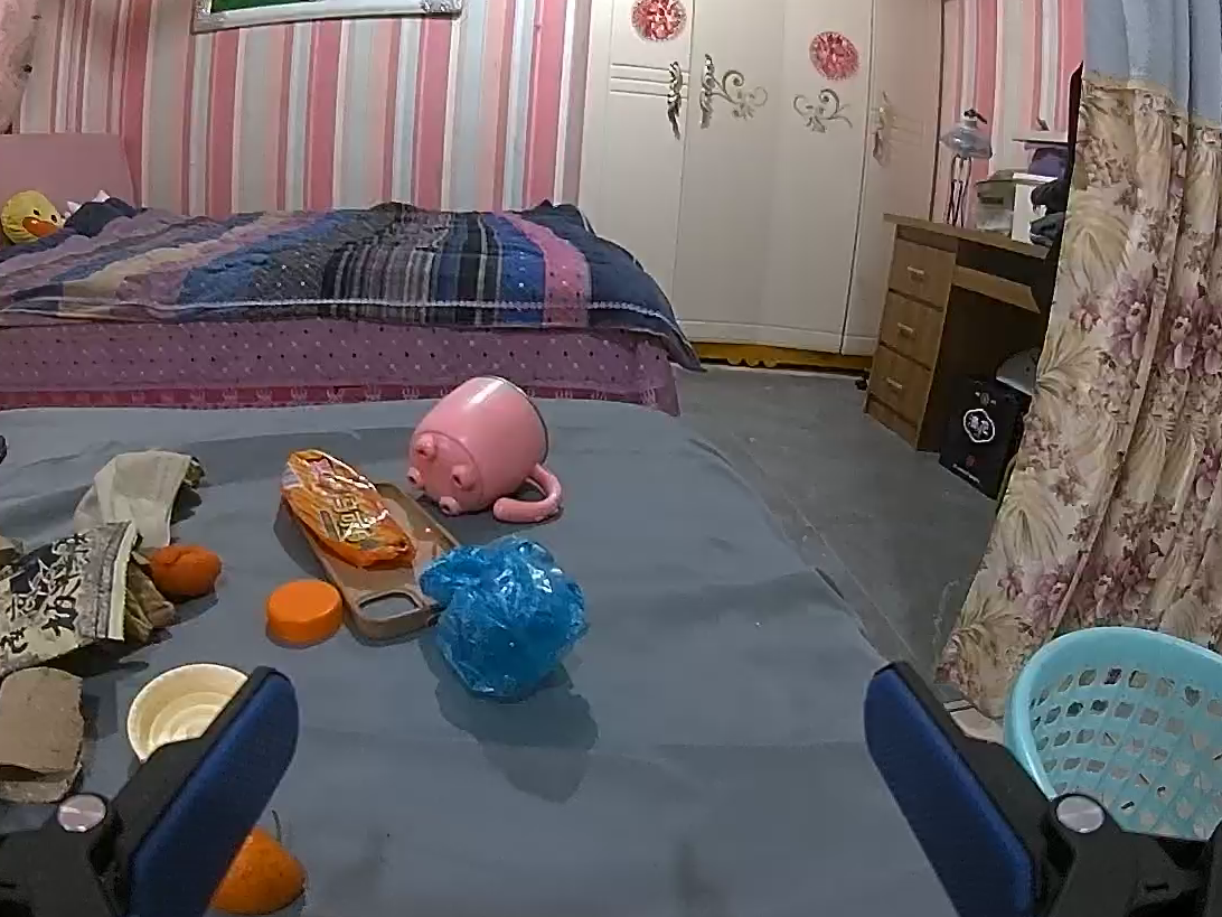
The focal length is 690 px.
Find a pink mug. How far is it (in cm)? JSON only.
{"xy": [476, 449], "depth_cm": 42.0}
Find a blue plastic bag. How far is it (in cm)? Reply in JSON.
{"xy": [505, 617], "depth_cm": 27.3}
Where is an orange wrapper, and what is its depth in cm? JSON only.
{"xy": [344, 525], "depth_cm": 38.8}
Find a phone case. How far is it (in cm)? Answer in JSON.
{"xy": [384, 599], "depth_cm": 34.8}
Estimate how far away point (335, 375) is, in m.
1.283
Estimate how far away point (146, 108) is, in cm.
259.5
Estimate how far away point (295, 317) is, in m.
1.233
